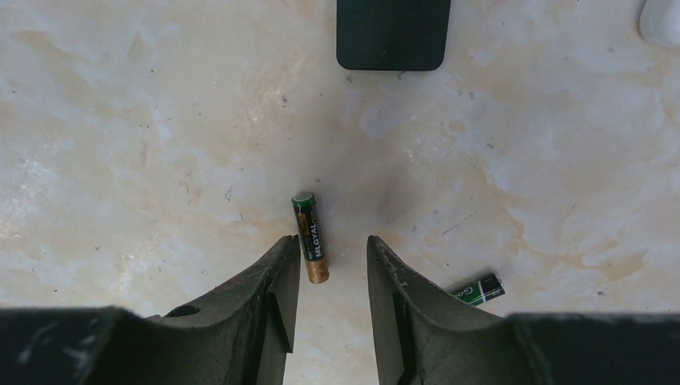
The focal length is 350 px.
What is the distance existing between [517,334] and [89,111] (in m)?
0.166

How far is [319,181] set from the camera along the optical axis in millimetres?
148

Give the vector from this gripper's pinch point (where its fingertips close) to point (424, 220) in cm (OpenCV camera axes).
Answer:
(4.1, -0.9, 0.5)

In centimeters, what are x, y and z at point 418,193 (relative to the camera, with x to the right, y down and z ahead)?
(3.4, 0.0, 14.9)

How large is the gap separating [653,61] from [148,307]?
0.247 meters

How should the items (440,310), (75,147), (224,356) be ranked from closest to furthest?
(224,356)
(440,310)
(75,147)

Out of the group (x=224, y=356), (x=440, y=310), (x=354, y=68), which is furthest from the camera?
(x=354, y=68)

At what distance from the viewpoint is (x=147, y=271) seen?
0.172 metres

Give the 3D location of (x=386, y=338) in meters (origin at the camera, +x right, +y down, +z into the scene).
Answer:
(0.012, 0.036, 0.086)

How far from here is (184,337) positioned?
0.043 meters

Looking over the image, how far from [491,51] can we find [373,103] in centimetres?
4.6

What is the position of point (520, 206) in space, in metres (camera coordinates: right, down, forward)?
(0.078, 0.005, 0.149)

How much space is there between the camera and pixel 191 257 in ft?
0.549

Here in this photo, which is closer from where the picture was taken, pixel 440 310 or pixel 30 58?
pixel 440 310

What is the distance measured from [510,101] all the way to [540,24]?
2.7 cm

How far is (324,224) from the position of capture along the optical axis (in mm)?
157

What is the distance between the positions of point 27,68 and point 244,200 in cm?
9.7

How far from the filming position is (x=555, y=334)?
33 mm

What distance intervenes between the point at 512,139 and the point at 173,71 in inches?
5.29

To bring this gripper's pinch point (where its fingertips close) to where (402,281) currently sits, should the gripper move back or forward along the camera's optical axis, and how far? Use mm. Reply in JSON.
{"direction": "back", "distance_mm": 56}

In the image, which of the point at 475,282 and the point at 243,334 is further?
the point at 475,282

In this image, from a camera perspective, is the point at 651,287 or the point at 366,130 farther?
the point at 651,287

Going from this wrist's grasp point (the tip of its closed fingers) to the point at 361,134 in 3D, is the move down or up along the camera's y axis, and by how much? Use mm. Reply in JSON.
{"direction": "up", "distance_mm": 45}

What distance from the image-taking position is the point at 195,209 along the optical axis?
15.6cm

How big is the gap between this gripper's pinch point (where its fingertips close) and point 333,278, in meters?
0.029

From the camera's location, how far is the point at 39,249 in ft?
0.556

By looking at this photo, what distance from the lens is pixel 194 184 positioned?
151 millimetres
